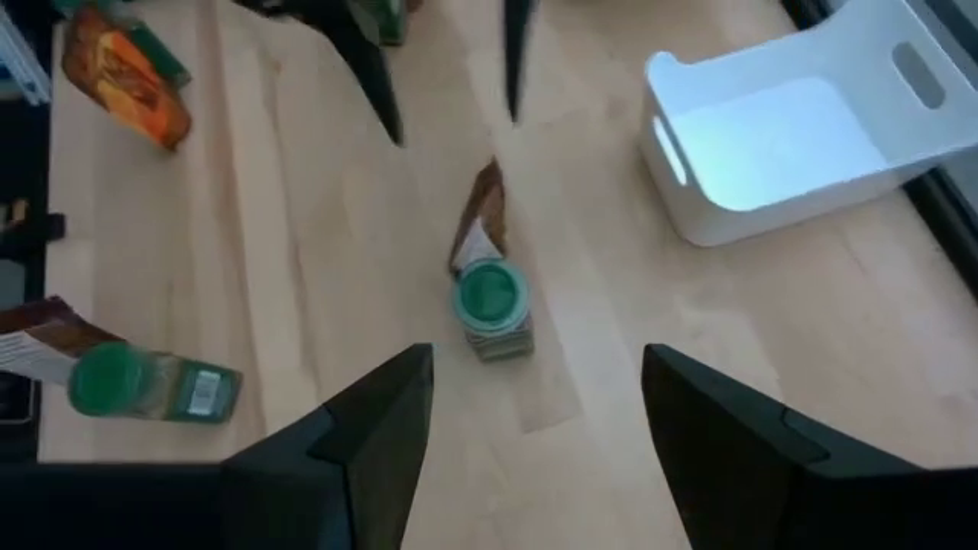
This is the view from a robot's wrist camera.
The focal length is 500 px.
Q1. If I wanted my jaws lined up with the green-lidded jar @ (133, 382), how far would I slide sideways? Give it in cm.
A1. left: 22.2 centimeters

Q2. How far ahead of your fingertips is the green-lidded jar @ (133, 382), counting only the way the gripper faces? Give it in cm.
A2. about 15.2 centimeters

Q3. I'd like to know the vertical offset, gripper frame, from my fingers' line to the green-lidded jar @ (133, 382). Give it in cm.
A3. down: 10.5 centimeters

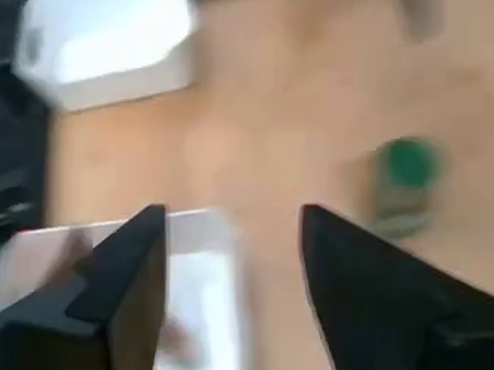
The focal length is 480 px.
Q4. If I wanted my jaws lined up with the green-lidded jar, how far would I slide sideways? Give it in cm.
A4. right: 14.8 centimeters

Q5. How far ahead of your fingertips is the green-lidded jar, counting only the way the gripper faces? Give it in cm.
A5. about 22.5 centimeters

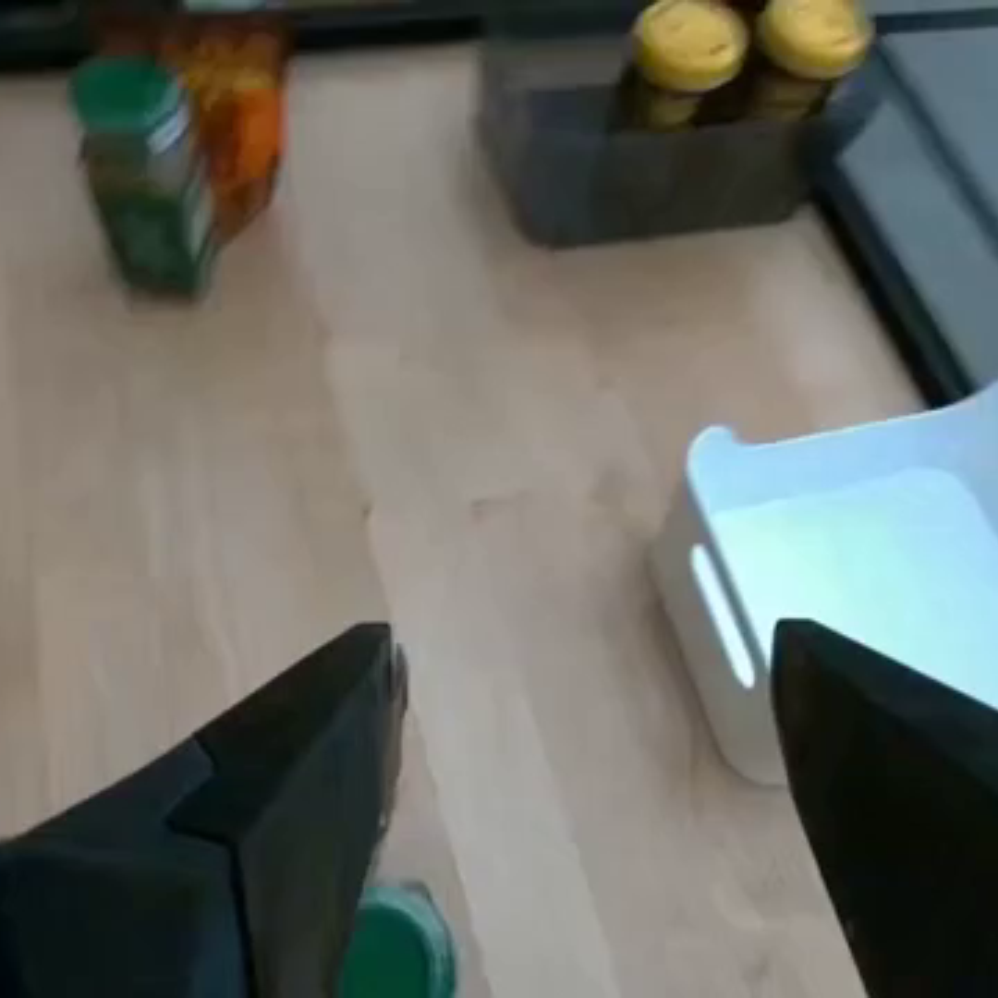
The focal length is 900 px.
Q6. If I wanted my jaws lined up with the white tray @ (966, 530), how far would I slide sideways? Give it in cm.
A6. right: 21.9 centimeters

Q7. How far ahead of your fingertips is the white tray, counting only the way the gripper faces? Give it in cm.
A7. about 30.7 centimeters

